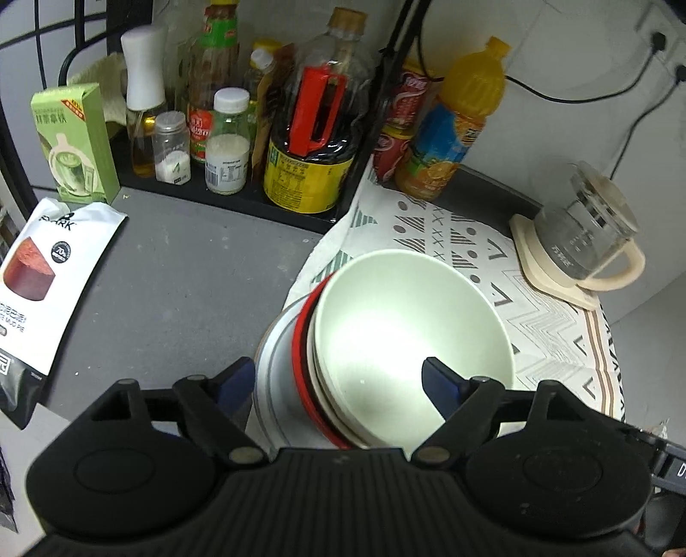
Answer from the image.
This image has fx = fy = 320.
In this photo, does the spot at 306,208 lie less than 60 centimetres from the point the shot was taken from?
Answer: Yep.
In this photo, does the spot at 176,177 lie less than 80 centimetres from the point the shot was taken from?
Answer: Yep.
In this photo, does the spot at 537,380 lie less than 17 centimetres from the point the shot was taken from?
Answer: Nope.
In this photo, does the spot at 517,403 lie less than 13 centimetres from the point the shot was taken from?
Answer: Yep.
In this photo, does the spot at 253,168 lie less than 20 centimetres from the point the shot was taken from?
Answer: Nope.
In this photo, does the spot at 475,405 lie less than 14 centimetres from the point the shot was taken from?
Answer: Yep.
